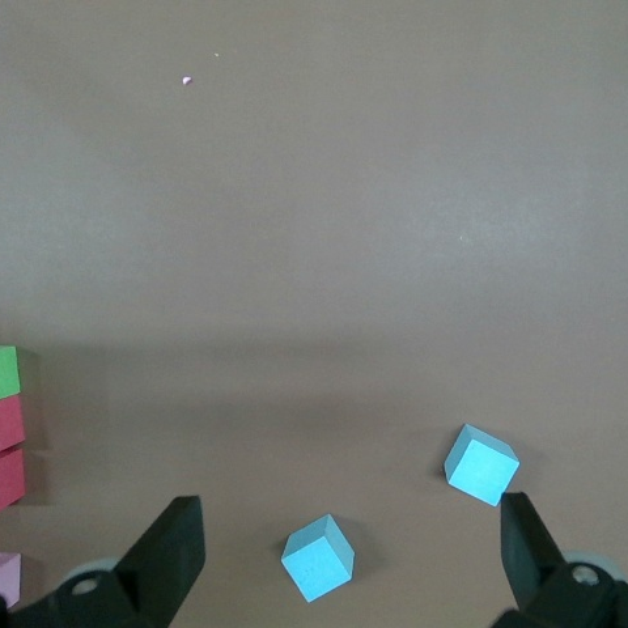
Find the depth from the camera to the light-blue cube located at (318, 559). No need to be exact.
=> 0.57 metres or so.
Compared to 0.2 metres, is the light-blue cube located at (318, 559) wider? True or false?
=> False
